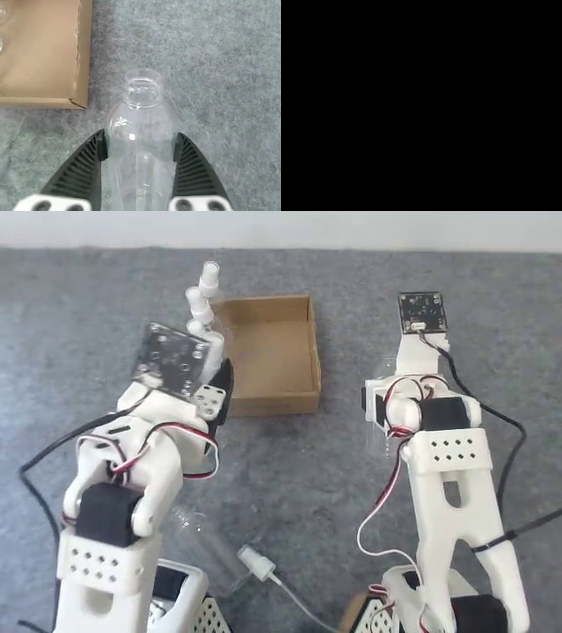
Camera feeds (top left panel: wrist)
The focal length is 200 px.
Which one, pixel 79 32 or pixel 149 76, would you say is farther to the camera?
pixel 149 76

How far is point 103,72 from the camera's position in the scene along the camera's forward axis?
0.262 meters

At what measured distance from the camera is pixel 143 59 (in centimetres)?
26.5

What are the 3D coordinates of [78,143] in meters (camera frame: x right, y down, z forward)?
(-0.081, 0.046, 0.243)

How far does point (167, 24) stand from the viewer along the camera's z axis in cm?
27.7

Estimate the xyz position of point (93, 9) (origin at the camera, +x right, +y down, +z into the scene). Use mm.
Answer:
(-73, -136, 281)

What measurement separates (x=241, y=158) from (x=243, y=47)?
147 millimetres

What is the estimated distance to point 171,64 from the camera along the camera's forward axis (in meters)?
0.264

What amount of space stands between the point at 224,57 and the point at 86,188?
0.244 m

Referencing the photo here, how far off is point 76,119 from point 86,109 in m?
0.018

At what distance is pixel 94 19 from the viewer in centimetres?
27.8

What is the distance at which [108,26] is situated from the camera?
0.276 metres

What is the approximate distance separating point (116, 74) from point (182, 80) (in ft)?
0.285

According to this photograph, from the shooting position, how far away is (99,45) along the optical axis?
0.884 ft

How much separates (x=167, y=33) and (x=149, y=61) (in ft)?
0.158

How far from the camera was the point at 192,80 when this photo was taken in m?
0.259

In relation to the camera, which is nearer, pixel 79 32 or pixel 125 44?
pixel 79 32

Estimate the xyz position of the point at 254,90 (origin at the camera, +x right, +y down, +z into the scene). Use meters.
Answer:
(0.141, -0.019, 0.256)

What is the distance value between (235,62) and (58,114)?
0.240m

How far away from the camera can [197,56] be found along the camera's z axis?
0.266 m
